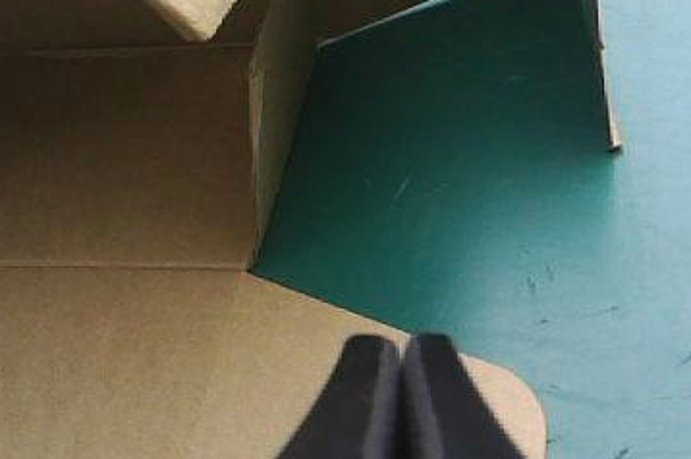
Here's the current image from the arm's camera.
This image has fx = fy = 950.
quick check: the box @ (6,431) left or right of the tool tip Hmm, left.
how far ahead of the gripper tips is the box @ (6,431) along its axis 13.5 cm ahead.
